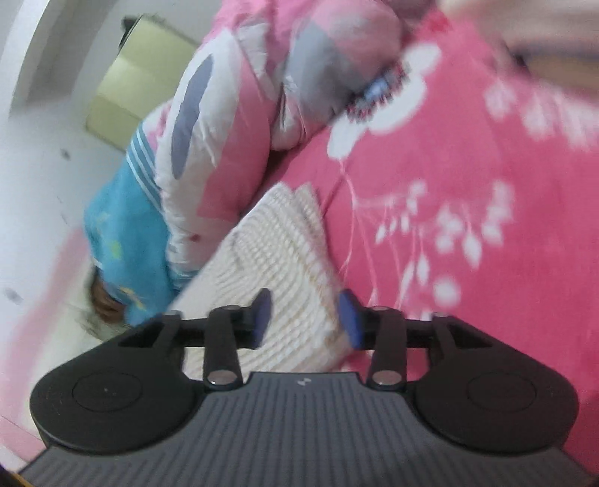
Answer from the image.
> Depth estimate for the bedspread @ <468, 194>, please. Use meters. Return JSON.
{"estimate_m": 0.170}
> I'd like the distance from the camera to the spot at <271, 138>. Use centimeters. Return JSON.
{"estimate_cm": 46.3}
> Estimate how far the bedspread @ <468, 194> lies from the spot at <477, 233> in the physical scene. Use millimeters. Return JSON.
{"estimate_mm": 33}
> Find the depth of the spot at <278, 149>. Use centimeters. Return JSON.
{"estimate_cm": 47.8}
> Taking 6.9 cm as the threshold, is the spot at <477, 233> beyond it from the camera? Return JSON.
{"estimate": true}
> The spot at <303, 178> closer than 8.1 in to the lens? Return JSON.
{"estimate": false}
